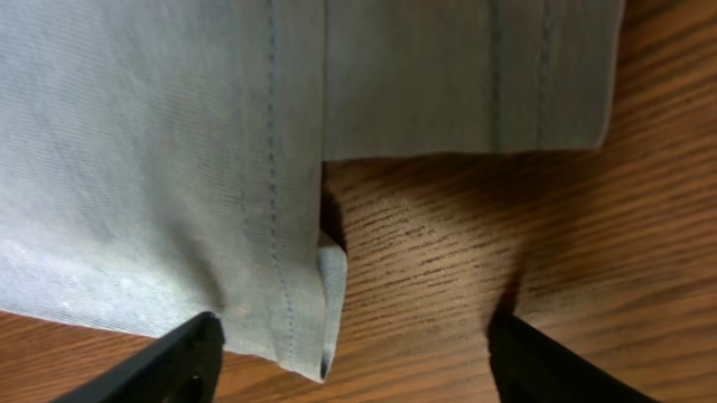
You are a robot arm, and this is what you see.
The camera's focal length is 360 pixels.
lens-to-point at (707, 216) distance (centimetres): 7
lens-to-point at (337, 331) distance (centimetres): 10
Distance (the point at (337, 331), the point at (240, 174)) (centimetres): 6
